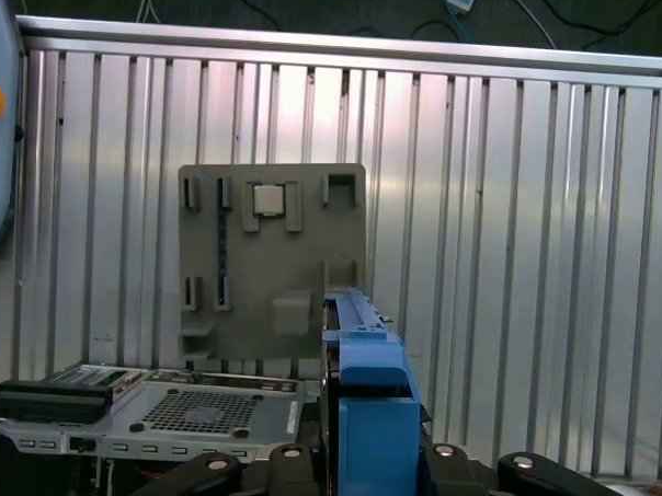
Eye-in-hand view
**i need the depth for pixel (528, 366)**
50.0 cm

**From where this photo was taken, how far away is pixel (215, 107)?**
49.2 cm

**Distance from camera to pixel (72, 286): does it exceed 20 cm? True or false?**
true

**does the camera sit more than 30 cm from pixel (480, 147)
True or false?**
true

